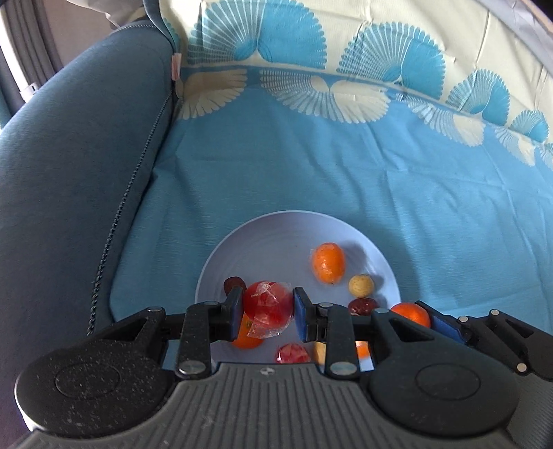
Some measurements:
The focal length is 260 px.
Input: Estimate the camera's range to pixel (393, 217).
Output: 32cm
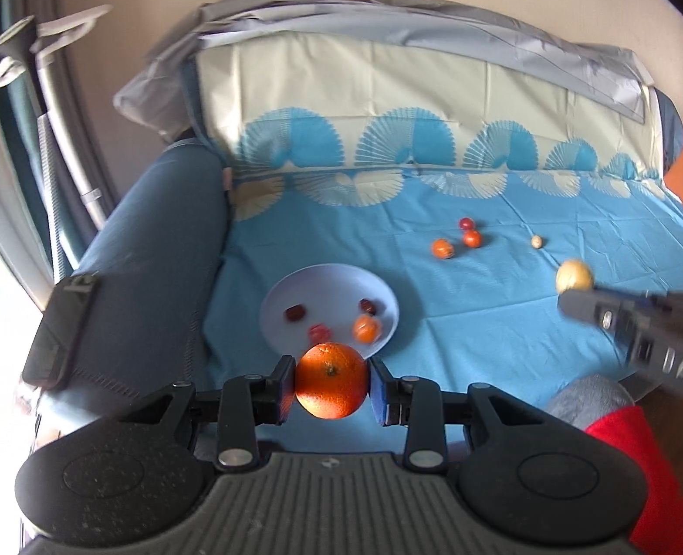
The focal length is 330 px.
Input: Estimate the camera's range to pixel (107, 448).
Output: 5cm
